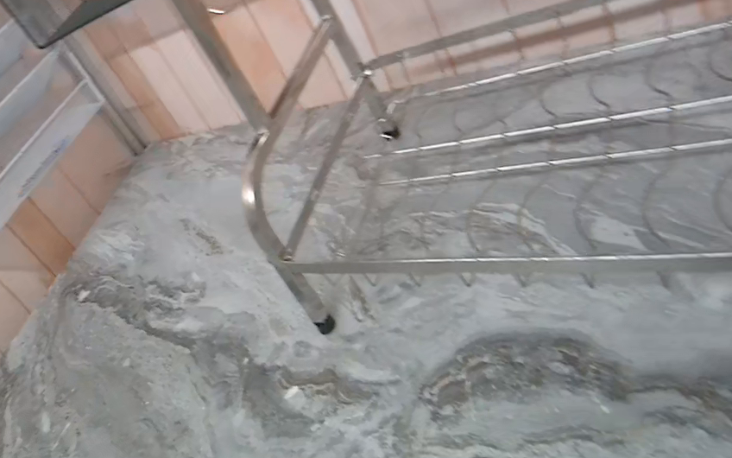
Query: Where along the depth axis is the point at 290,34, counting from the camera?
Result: 751mm
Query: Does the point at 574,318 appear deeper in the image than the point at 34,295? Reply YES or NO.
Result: NO
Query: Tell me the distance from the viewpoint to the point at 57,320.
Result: 723mm
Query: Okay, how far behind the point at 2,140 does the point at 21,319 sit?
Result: 121mm
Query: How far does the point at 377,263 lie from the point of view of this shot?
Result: 548mm
